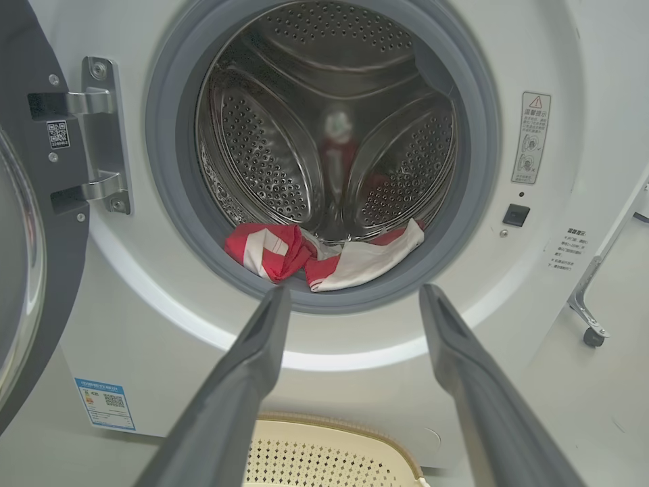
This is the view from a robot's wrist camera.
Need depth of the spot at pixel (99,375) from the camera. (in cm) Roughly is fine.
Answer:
roughly 43 centimeters
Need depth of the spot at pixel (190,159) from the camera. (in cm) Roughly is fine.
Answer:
roughly 33 centimeters
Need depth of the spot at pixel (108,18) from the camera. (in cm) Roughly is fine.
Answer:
roughly 27 centimeters
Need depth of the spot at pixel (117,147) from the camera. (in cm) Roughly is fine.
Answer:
roughly 31 centimeters
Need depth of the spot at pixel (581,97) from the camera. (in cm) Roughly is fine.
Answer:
roughly 25 centimeters
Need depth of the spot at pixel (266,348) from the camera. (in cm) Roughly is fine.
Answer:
roughly 8 centimeters
